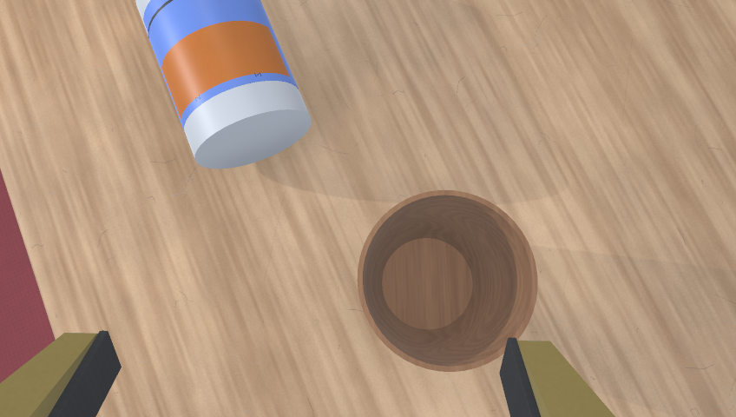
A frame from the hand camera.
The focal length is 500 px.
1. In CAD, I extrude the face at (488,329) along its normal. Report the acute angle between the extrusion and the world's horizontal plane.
5 deg
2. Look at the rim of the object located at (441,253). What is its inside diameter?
6 cm
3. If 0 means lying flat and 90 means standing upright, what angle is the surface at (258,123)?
90 deg
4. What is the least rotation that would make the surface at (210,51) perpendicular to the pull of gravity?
0 deg
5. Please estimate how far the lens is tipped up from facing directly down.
10 deg
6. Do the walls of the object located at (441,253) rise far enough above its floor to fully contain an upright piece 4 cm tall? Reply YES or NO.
YES
